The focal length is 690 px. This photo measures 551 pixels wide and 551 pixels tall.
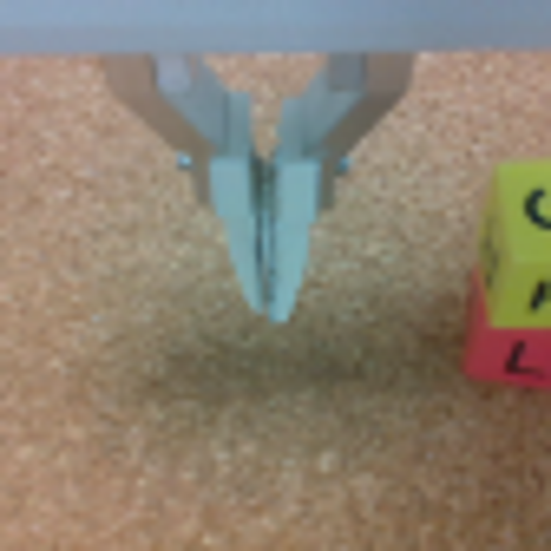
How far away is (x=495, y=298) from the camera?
0.625ft

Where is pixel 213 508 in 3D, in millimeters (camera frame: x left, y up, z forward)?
(21, -71, 211)

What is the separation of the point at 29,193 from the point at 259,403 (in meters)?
0.138

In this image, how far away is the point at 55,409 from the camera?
23.4cm

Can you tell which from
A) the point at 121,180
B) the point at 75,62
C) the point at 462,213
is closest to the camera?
the point at 462,213

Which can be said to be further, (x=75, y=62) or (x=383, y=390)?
(x=75, y=62)

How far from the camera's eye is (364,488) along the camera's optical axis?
0.211 metres

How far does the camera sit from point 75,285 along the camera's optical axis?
26.2cm

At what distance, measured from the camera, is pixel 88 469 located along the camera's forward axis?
22.1 cm

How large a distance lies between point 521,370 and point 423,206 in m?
0.079

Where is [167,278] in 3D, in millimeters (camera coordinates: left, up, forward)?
(43, -1, 260)

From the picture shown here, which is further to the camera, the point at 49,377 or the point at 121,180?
the point at 121,180

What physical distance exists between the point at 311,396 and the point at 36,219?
0.137 metres

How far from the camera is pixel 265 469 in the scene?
0.711 ft

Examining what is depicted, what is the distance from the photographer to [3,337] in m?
0.252

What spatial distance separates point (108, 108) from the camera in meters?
0.315

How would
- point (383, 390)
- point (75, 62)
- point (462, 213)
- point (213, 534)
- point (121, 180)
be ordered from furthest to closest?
point (75, 62) > point (121, 180) > point (462, 213) > point (383, 390) > point (213, 534)

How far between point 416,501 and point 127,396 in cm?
10.0

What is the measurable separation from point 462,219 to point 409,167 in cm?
3.3

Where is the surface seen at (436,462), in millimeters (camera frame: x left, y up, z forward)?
(-47, -57, 213)

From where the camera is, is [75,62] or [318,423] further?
[75,62]

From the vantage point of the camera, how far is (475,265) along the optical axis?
211 mm

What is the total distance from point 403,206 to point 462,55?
0.092m
